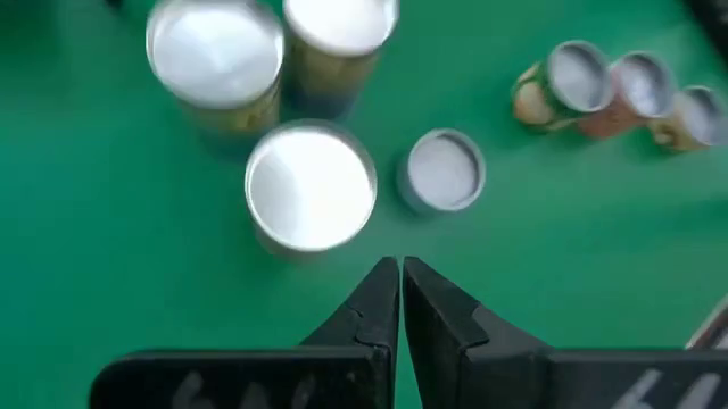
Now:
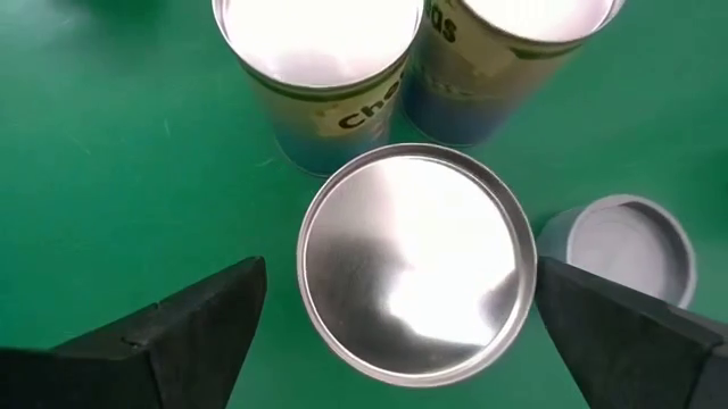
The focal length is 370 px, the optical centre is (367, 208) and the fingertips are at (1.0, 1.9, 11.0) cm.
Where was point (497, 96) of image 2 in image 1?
[344, 85]
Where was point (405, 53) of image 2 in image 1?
[277, 75]
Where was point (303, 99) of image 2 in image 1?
[222, 113]
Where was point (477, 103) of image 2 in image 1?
[333, 92]
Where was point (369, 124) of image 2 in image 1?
[265, 117]
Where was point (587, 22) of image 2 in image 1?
[378, 35]
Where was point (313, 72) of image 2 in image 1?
[225, 95]
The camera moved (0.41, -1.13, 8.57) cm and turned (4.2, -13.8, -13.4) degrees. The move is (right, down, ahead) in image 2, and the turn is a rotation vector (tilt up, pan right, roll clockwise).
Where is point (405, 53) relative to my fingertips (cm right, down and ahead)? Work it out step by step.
In image 1: (277, 75)
Lens distortion: small
Without the rotation = (277, 75) rotated by (-4.2, 13.8, 13.4) degrees = (397, 101)
Shift in y = 101 - 53 = 48 px
Pixels from centre = 101 - 208 = -107 px
Depth = (focal length * move down - pixels from centre * move ahead) / shift = (370 * (-1.13) - (-107) * 8.57) / 48 = (-418.1 - (-916.99)) / 48 = 498.89 / 48 = 10.4 cm
Right of the camera = (x - centre x) * depth / focal length = (405 - 367) * 10.4 / 370 = 1.1 cm
Down from the camera = (y - centre y) * depth / focal length = (53 - 208) * 10.4 / 370 = -4.4 cm
From the fingertips = (right, down, depth) - fingertips = (1.1, -4.4, 10.4) - (1.0, 1.9, 11.0) = (0.1, -6.3, -0.6) cm
Between the fingers? no
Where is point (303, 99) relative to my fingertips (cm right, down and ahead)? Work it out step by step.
In image 1: (222, 113)
Lens distortion: small
Without the rotation = (222, 113) rotated by (-4.2, 13.8, 13.4) degrees = (339, 127)
Shift in x = 339 - 303 = 36 px
Pixels from centre = 339 - 367 = -28 px
Depth = (focal length * move right - pixels from centre * move ahead) / shift = (370 * 0.41 - (-28) * 8.57) / 36 = (151.7 - (-239.96)) / 36 = 391.66 / 36 = 10.9 cm
Right of the camera = (x - centre x) * depth / focal length = (303 - 367) * 10.9 / 370 = -1.9 cm
Down from the camera = (y - centre y) * depth / focal length = (99 - 208) * 10.9 / 370 = -3.2 cm
From the fingertips = (right, down, depth) - fingertips = (-1.9, -3.2, 10.9) - (1.0, 1.9, 11.0) = (-2.9, -5.1, -0.1) cm
Between the fingers? no
